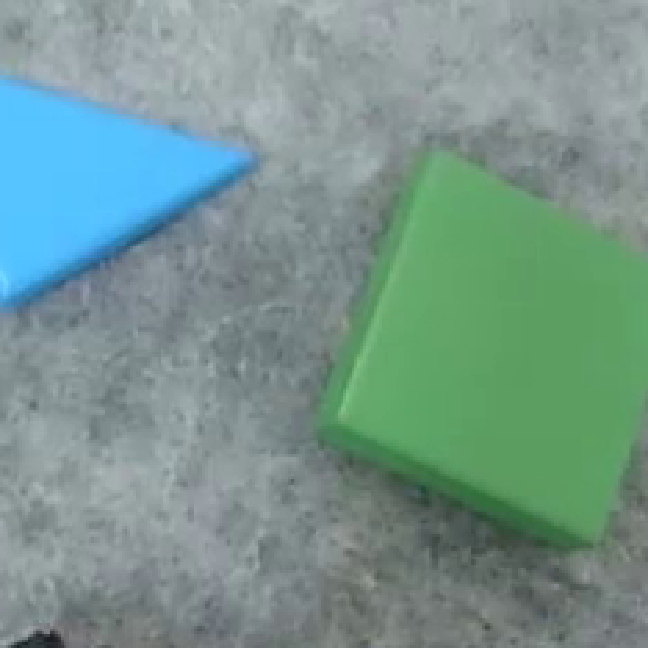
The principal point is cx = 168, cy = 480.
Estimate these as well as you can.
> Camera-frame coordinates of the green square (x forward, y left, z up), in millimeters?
144, -39, 15
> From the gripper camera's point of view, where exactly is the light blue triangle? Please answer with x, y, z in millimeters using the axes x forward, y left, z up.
137, 14, 33
